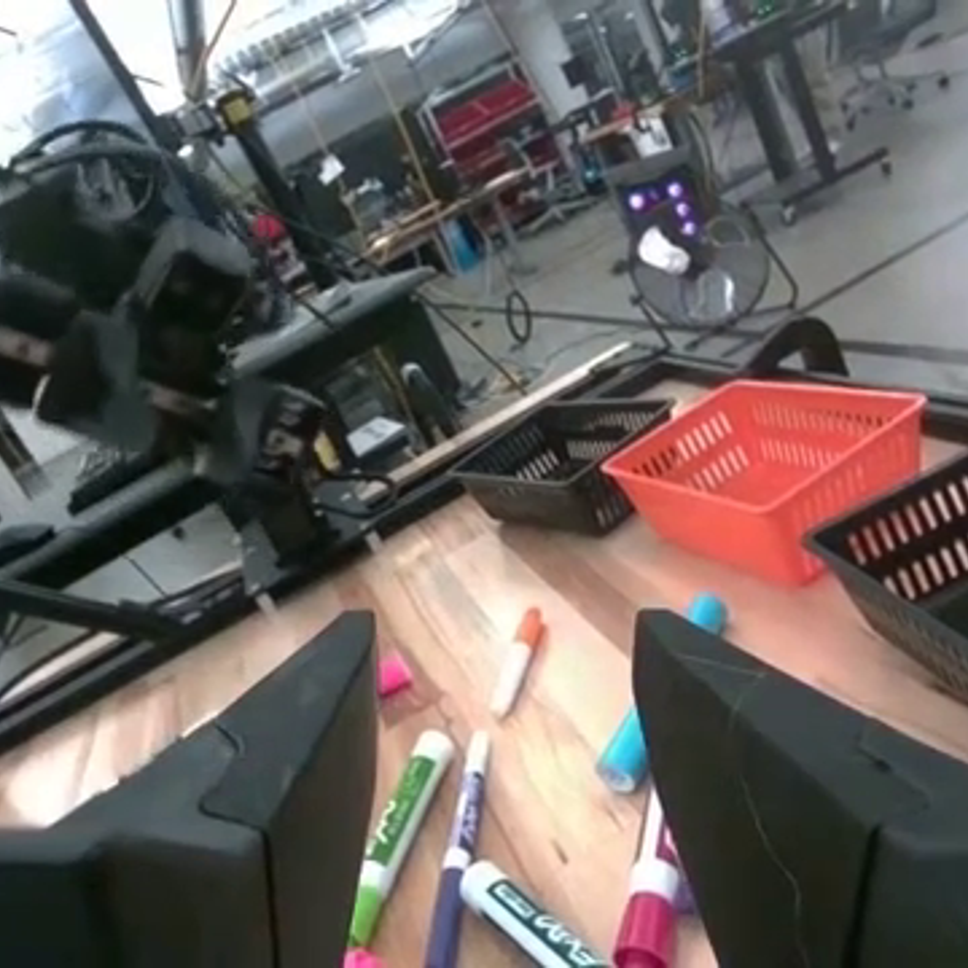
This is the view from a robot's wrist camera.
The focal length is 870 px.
From the fingertips, the distance to the pink marker seen at (654,875) comes to 24 cm.
The distance from the fingertips to the orange-capped white marker seen at (531,633) is 40 cm.
